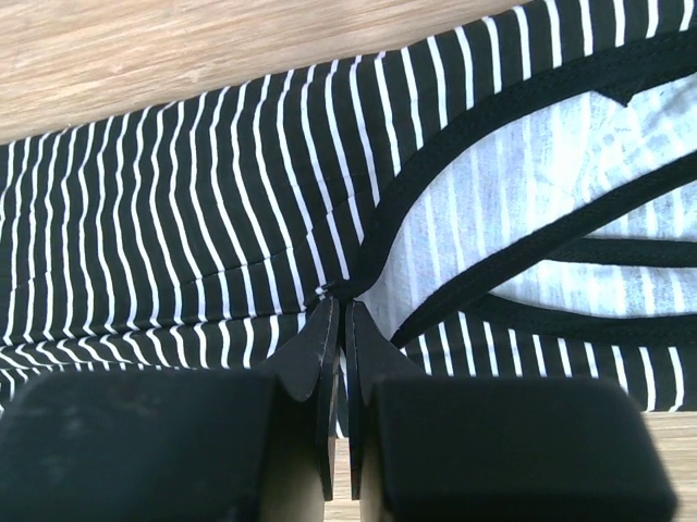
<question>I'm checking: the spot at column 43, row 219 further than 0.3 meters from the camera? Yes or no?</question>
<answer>No</answer>
